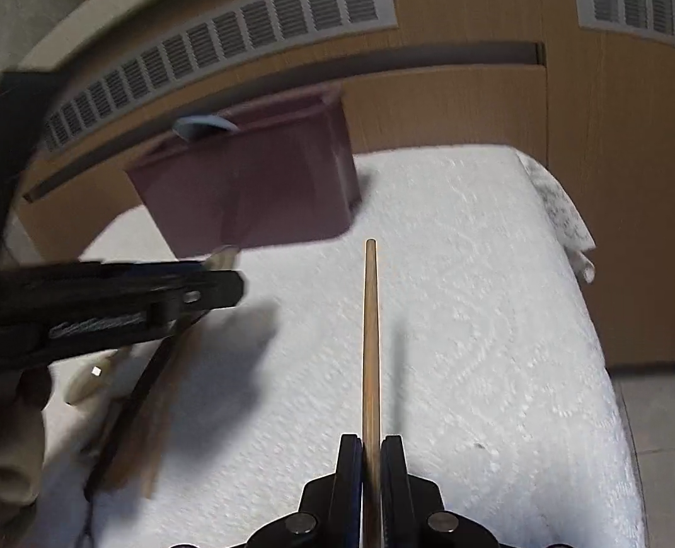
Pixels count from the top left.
Please tell me the depth of point 163,424 as seen from the camera.
A. 4.3 inches B. 1.3 inches C. 2.3 inches D. 8.0 inches
-> D.
Please tell me the depth of point 221,87 as seen from the camera.
A. 23.7 inches B. 16.7 inches C. 8.3 inches D. 11.8 inches
-> B.
Please tell me the depth of point 432,62 as seen from the camera.
A. 29.7 inches B. 14.7 inches
-> B.
Please tell me the depth of point 462,368 as seen from the camera.
A. 7.3 inches B. 3.0 inches C. 4.7 inches D. 1.9 inches
-> A.
Please tell me the depth of point 207,196 as seen from the camera.
A. 5.6 inches B. 11.8 inches C. 24.6 inches
-> B.
Please tell me the depth of point 403,51 as seen from the camera.
A. 14.6 inches B. 28.8 inches
-> A.
At what distance from the camera does point 262,214 appear?
A. 11.9 inches B. 6.2 inches
-> A.
What's the as-the-crow-flies distance from point 221,87 to point 462,368?
A. 33.7 inches B. 16.6 inches C. 8.2 inches
-> B.
